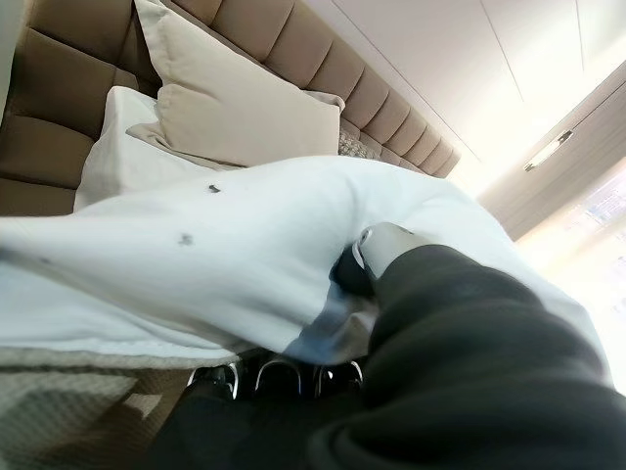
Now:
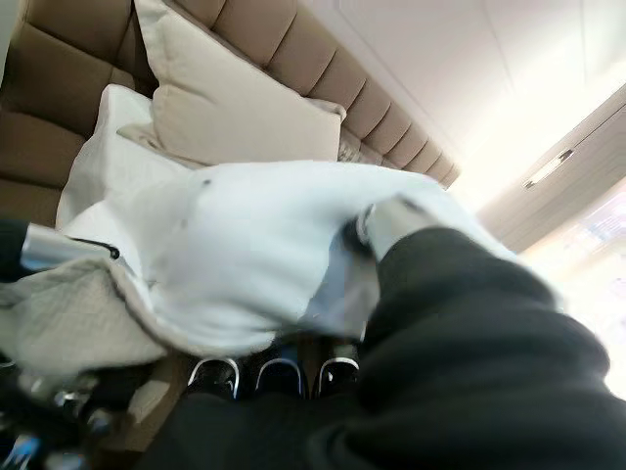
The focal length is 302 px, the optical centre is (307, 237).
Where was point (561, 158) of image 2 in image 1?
[561, 139]
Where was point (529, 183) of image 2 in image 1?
[529, 166]
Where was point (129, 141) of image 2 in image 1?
[138, 140]
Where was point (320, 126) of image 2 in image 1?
[320, 119]
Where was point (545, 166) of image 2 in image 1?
[544, 149]
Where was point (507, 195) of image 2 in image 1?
[507, 179]
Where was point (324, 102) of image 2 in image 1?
[322, 94]
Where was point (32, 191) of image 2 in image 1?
[48, 193]
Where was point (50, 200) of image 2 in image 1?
[65, 200]
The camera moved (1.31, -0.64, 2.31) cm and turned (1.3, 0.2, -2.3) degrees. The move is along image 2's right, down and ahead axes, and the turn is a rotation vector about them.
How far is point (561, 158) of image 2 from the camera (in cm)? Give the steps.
Match in image 1: (561, 139)
Lens distortion: small
Without the rotation = (561, 139) rotated by (-1.3, -0.2, 2.3) degrees = (561, 157)
Shift in y = 157 − 158 = -1 px, too small to triangulate
Depth ≈ 204.1 cm
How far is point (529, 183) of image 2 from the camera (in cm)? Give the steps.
Match in image 1: (529, 166)
Lens distortion: small
Without the rotation = (529, 166) rotated by (-1.3, -0.2, 2.3) degrees = (529, 182)
Shift in y = 182 − 183 = -1 px, too small to triangulate
Depth ≈ 217.3 cm
